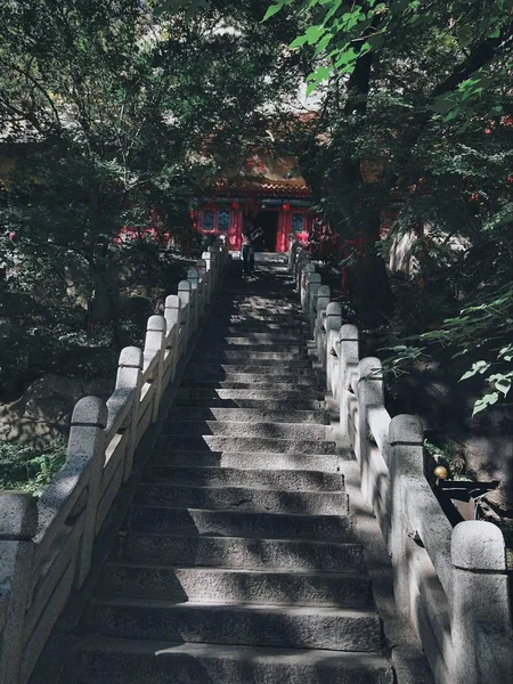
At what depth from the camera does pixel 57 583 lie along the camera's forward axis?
470 cm

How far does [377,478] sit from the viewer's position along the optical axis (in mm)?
5762

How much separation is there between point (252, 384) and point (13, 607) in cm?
562

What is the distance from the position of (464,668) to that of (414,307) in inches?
345

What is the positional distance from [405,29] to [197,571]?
6.64 m

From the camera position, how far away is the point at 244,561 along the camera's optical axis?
18.7 ft

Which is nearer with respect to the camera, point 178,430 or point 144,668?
point 144,668

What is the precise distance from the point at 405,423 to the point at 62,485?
235 cm

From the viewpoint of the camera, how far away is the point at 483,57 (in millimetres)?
11297

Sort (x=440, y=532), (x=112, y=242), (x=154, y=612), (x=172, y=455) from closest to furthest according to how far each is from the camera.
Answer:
(x=440, y=532)
(x=154, y=612)
(x=172, y=455)
(x=112, y=242)

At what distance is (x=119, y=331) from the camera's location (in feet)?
46.6

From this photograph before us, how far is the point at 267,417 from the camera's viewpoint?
323 inches

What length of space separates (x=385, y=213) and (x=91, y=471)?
8969 mm

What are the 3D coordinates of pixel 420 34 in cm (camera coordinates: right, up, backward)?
(272, 511, -1214)

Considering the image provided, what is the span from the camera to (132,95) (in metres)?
12.9

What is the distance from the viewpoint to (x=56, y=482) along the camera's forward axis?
4.83m

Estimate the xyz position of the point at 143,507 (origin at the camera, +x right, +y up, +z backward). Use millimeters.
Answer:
(-966, -1412, -6215)

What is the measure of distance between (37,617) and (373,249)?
9066 millimetres

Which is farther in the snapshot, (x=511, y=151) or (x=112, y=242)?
(x=112, y=242)

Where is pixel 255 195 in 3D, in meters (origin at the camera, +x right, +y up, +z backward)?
(-0.02, 4.58, -22.81)

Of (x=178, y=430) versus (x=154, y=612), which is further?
(x=178, y=430)

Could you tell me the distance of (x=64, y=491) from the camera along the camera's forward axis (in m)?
4.74

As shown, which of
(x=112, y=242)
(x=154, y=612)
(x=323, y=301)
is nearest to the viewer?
(x=154, y=612)
